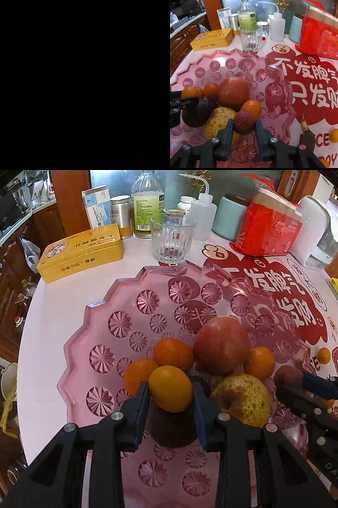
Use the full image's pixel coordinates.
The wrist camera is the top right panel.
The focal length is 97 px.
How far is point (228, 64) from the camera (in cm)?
23.6
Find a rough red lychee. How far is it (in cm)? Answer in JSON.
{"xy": [244, 122], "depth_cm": 10.9}
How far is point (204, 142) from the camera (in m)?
0.165
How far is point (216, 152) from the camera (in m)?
0.063
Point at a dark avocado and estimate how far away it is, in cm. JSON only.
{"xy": [198, 114], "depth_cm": 16.3}
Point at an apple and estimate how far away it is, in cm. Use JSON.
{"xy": [233, 92], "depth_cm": 17.1}
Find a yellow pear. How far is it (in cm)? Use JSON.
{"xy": [218, 122], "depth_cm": 13.7}
